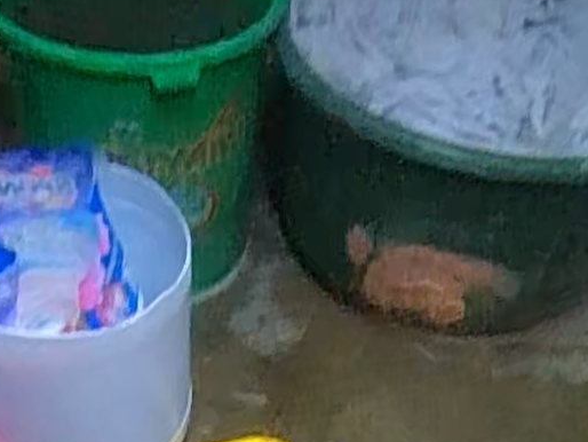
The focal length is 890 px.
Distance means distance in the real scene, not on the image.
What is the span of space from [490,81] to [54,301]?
988mm

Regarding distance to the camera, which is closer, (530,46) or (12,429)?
(12,429)

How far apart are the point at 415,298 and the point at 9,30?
776 mm

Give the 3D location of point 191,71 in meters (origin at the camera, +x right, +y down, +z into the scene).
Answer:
(-0.145, -0.211, 1.294)

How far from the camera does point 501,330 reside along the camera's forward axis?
156.7 cm

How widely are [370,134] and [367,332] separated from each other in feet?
1.228

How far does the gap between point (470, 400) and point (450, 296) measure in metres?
0.213

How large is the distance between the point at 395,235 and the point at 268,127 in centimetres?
27.5

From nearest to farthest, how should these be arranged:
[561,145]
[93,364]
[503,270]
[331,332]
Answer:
[93,364] < [561,145] < [503,270] < [331,332]

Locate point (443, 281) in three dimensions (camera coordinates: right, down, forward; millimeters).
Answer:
(252, 101, 1496)

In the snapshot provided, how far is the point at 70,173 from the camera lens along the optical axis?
536 millimetres

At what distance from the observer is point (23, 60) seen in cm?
138.0

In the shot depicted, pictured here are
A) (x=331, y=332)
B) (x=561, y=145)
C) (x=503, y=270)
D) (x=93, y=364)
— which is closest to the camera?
(x=93, y=364)

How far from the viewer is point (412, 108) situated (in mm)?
1371

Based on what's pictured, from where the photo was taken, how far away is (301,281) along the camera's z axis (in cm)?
160.8

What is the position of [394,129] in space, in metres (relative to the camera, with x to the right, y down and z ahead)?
(0.156, -0.141, 1.396)

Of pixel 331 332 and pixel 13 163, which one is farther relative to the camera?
pixel 331 332

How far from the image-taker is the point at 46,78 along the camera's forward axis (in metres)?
1.383

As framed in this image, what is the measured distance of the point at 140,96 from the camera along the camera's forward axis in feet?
4.471

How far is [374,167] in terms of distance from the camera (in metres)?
1.447

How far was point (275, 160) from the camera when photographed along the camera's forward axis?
59.65 inches

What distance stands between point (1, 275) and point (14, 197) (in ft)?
0.205
